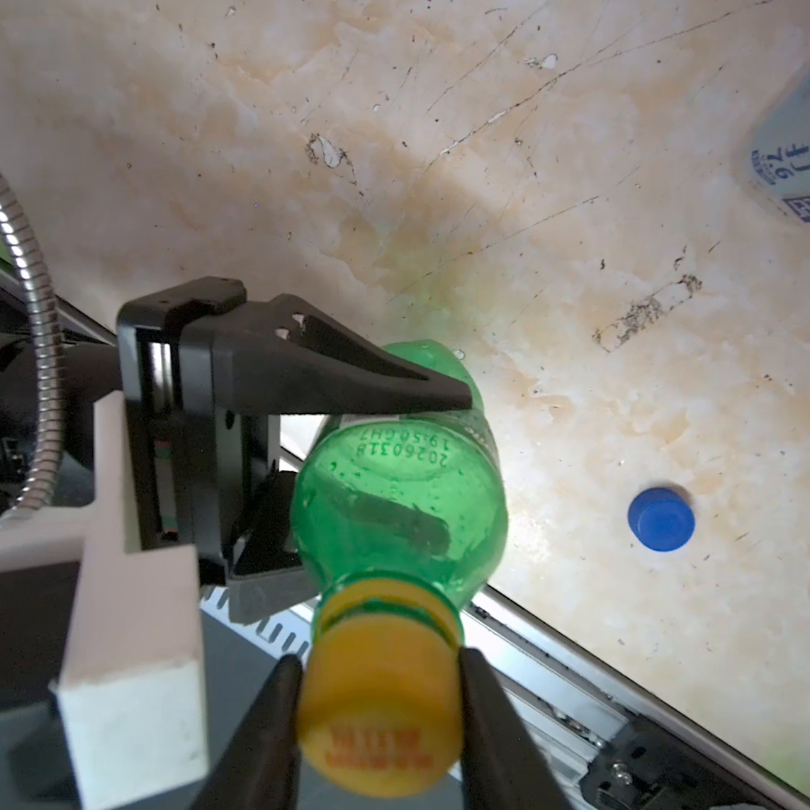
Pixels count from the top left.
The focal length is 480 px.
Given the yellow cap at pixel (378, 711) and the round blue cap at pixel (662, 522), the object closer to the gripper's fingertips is the yellow cap.
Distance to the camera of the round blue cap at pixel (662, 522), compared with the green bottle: farther.
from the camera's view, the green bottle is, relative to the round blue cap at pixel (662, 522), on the left.
